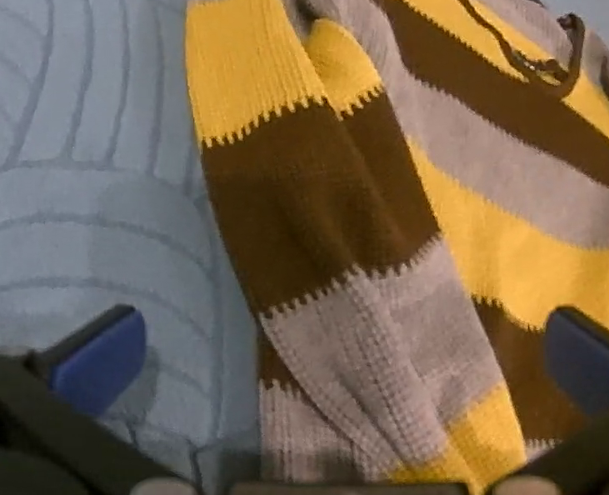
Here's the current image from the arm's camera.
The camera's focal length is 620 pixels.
The striped knit sweater near (438, 165): less than 43 cm from camera?
Answer:
yep
whats closer to the camera the point at (37, 431) or the point at (587, 291)
Tell me briefly.
Answer:
Going with the point at (37, 431).
